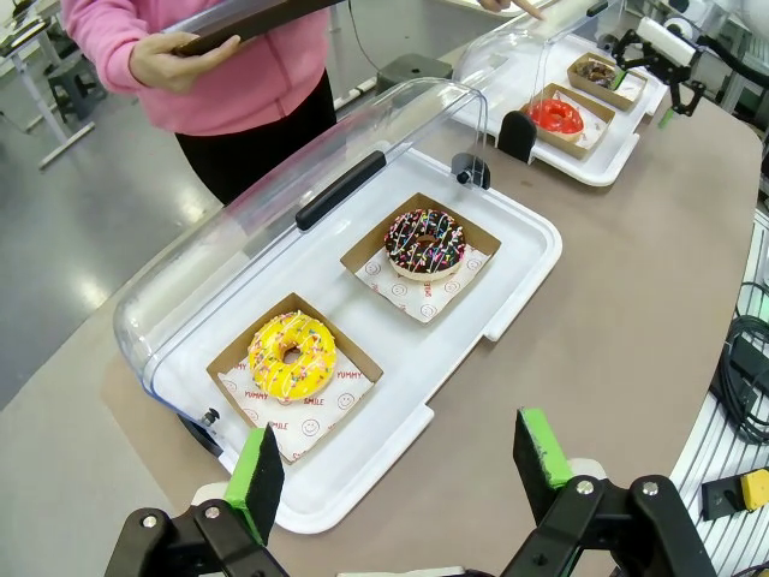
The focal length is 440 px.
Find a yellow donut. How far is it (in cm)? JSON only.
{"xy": [300, 379], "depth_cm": 42.1}
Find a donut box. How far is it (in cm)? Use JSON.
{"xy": [623, 99], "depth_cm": 65.4}
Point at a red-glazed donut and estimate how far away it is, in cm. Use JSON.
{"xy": [550, 114], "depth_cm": 61.3}
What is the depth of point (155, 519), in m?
0.08
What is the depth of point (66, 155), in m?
2.08
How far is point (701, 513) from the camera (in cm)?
45.8
